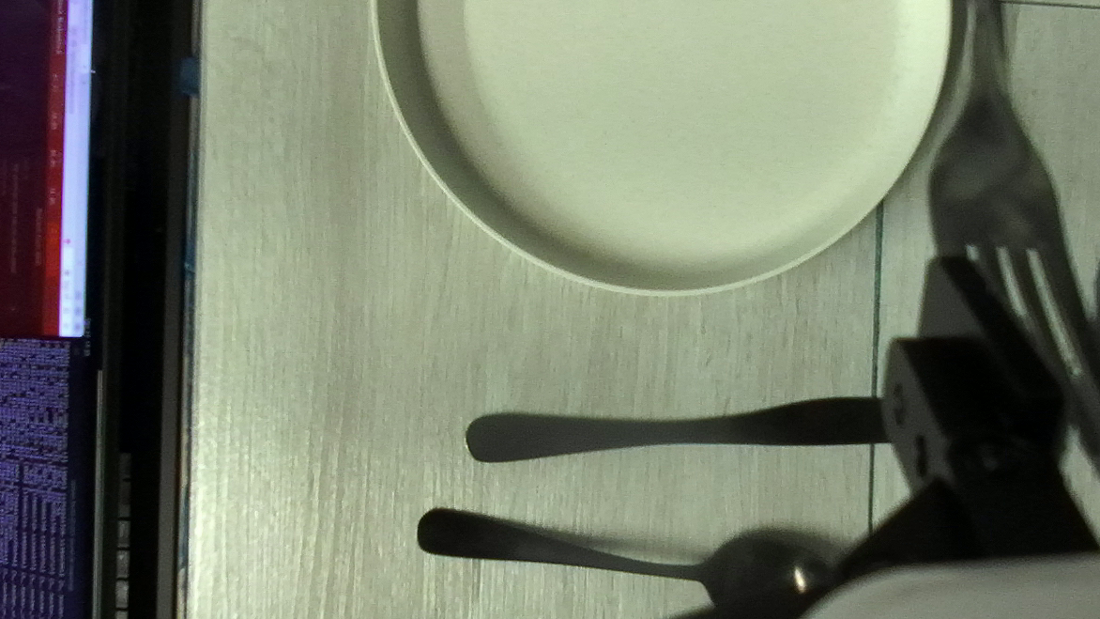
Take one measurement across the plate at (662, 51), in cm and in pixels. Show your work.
True span ≈ 24.7 cm
Edges: (381, 62), (947, 62)
Span in pixels = 947 - 381 = 566 px
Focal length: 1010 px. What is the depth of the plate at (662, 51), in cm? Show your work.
Depth = focal length · true span / span in pixels = 1010 · 24.7 / 566 = 44.1 cm
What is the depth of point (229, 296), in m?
0.44
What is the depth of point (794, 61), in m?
0.46
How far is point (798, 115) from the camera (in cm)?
46.3
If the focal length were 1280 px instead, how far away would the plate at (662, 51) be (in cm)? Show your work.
Depth = focal length · true span / span in pixels = 1280 · 24.7 / 566 = 55.9 cm
